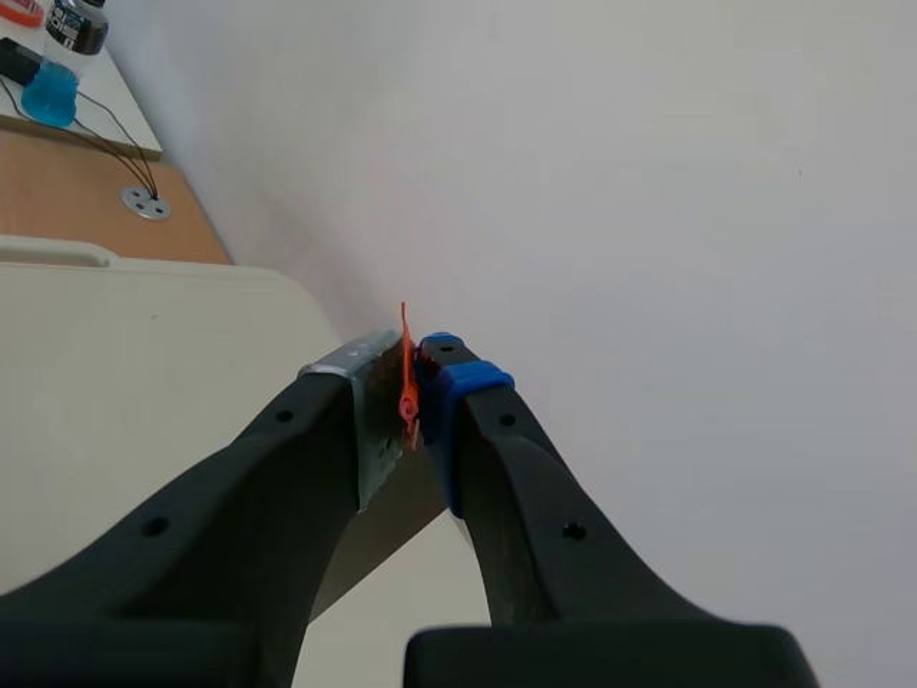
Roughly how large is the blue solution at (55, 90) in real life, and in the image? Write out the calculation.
Actual size ≈ 9.2 cm
Opposite edges: (40, 122), (67, 68)
Apparent size = √((67 - 40)² + (122 - 68)²) = 60 px
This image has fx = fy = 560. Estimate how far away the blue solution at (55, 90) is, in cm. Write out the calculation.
Depth = focal length · actual size / apparent size = 560 · 9.2 / 60 = 85.9 cm
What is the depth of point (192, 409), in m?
0.46
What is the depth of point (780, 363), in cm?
53.0
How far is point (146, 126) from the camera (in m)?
1.02
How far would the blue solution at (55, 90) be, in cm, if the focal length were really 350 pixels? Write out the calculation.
Depth = focal length · actual size / apparent size = 350 · 9.2 / 60 = 53.7 cm
